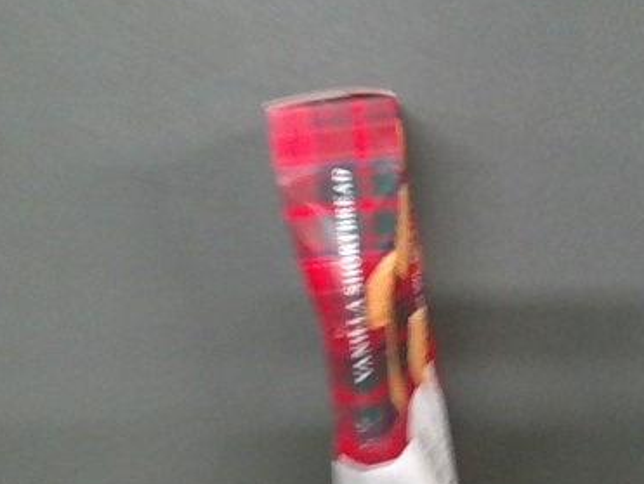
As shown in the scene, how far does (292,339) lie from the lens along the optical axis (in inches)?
12.73

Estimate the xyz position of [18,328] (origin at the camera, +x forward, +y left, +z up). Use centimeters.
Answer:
(33.2, 14.4, -4.2)

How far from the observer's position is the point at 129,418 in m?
0.335

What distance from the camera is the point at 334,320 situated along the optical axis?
8.72 inches

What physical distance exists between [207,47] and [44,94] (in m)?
0.076

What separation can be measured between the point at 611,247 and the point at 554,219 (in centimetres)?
3.1

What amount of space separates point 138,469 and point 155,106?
0.579 feet

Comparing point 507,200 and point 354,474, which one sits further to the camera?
point 507,200

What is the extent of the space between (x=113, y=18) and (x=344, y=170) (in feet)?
0.505

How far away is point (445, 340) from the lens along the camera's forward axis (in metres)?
0.318

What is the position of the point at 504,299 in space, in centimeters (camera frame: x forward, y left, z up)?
(31.3, -8.7, -2.7)

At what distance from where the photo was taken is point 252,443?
0.332 m

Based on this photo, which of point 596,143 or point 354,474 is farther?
point 596,143

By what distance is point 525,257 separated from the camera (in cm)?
31.0

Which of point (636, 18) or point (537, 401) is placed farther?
point (537, 401)

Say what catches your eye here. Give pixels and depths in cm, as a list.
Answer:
- box [367,320]: 22.1 cm

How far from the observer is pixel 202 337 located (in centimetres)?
32.6

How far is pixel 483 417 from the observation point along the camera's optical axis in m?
0.322
